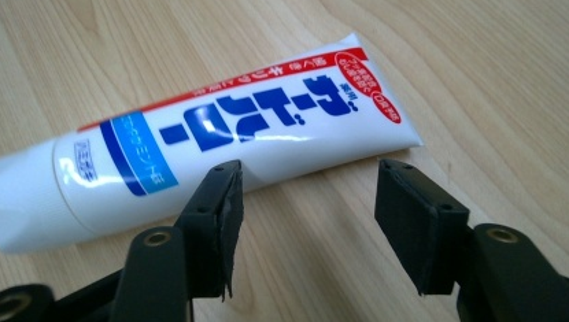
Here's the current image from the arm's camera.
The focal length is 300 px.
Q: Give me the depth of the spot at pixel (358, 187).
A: Its depth is about 13.0 centimetres.
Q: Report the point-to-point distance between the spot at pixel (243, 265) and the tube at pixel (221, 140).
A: Around 5.3 centimetres, point to point.
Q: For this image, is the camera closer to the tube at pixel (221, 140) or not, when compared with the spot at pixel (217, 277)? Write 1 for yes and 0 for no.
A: 0
